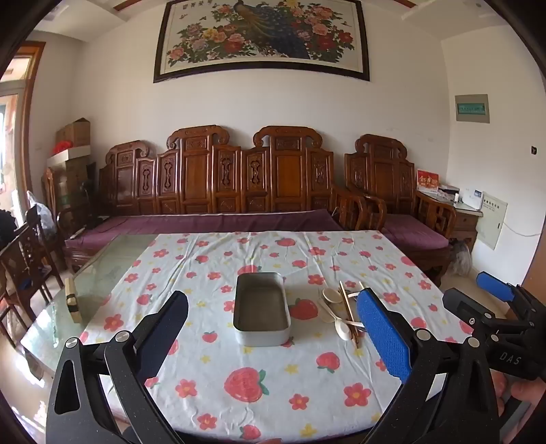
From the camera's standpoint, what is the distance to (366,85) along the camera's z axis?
1.31 meters

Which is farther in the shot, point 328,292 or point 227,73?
point 227,73

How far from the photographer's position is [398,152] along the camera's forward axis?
58.43 inches

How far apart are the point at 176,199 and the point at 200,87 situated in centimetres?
92.4

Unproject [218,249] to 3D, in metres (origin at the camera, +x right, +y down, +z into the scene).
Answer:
(-0.209, 0.065, 0.795)

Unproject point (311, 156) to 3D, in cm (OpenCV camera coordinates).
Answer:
(29.1, -57.2, 148.6)

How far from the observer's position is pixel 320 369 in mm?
347

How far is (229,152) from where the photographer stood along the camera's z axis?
1468 mm

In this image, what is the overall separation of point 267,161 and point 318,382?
1433 mm

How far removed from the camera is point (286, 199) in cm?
154.3

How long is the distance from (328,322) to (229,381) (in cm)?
27.0

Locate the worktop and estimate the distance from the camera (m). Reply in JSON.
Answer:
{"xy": [392, 259], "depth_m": 0.723}

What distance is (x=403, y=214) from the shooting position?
1541 millimetres

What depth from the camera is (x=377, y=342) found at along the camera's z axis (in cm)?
8.3

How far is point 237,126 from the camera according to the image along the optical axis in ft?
4.74

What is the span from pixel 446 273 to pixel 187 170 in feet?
7.55

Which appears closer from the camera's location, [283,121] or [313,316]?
[313,316]

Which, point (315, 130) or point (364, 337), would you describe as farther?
point (315, 130)
